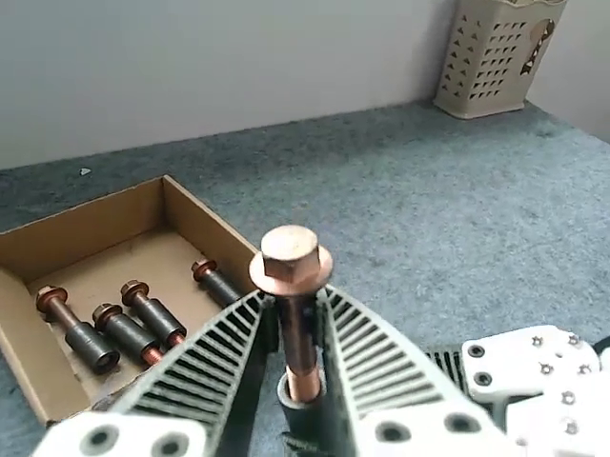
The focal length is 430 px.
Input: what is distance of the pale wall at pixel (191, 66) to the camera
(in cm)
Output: The camera is 45.4 cm from the pale wall at pixel (191, 66).
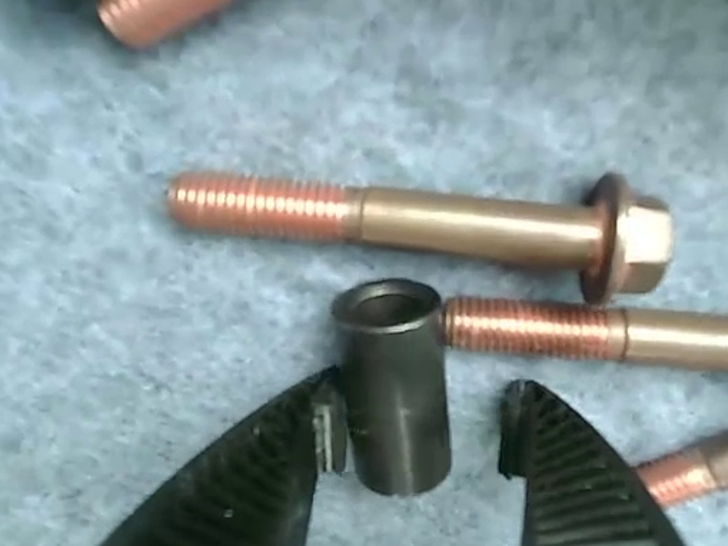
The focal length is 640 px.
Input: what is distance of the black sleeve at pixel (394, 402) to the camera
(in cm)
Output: The camera is 9.9 cm from the black sleeve at pixel (394, 402).
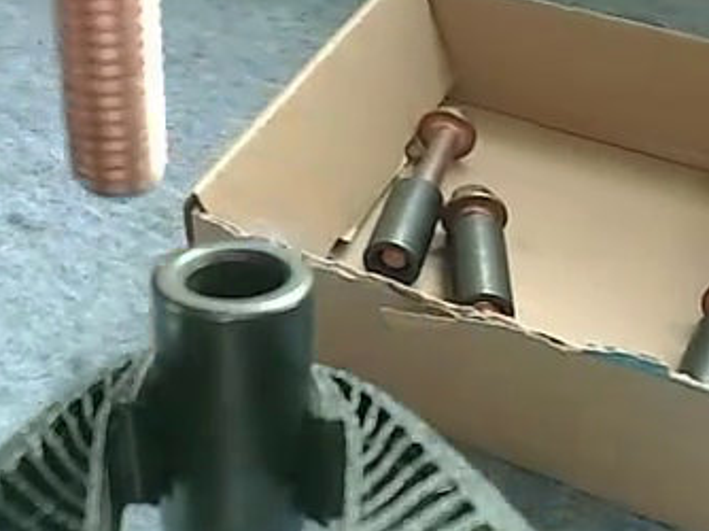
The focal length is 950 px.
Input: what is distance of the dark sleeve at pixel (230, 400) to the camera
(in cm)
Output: The camera is 10.2 cm from the dark sleeve at pixel (230, 400).
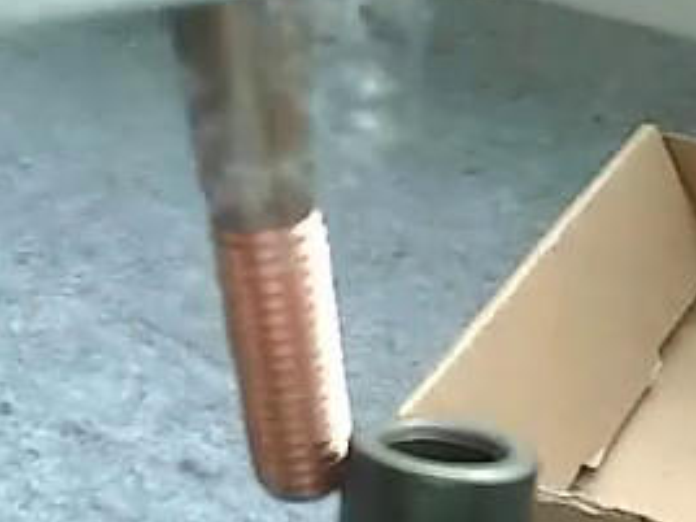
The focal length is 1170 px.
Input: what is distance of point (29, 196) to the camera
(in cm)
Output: The camera is 47.5 cm from point (29, 196).
